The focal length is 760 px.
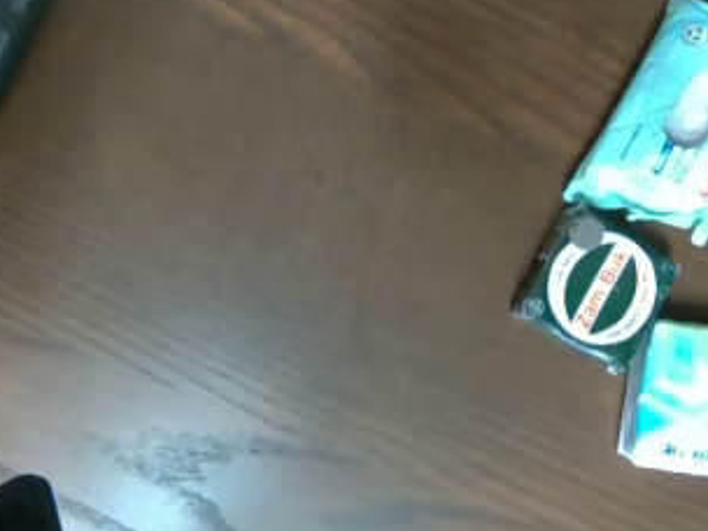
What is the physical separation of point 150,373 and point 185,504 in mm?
68

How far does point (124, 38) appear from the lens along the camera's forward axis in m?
0.387

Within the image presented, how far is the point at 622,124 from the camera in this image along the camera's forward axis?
14.60 inches

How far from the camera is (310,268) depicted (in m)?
0.390

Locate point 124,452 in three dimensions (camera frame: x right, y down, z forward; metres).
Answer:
(-0.113, 0.093, 0.387)

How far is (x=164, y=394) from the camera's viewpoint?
38.8 cm

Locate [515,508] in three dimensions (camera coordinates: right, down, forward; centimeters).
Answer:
(8.5, 12.8, 39.2)

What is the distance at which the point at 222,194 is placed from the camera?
38.8 cm

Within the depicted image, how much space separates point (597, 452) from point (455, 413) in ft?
0.262

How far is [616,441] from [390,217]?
6.65 inches

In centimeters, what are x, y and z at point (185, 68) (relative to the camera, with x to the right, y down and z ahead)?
(-8.4, -9.9, 38.8)

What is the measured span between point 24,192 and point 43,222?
0.017 m

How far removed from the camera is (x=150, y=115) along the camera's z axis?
387 millimetres

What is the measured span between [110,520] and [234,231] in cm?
15.6

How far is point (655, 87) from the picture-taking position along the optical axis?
36.9cm

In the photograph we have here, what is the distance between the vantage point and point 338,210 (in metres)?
0.390

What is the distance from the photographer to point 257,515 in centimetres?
38.9

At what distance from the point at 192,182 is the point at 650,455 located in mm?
267
